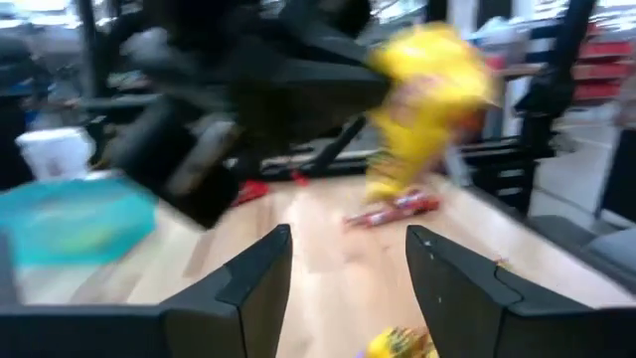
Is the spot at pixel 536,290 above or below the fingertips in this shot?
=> Below
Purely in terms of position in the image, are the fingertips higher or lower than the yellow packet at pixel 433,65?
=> Lower
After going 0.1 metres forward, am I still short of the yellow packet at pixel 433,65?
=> No
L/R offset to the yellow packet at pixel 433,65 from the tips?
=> 3.6 centimetres to the right
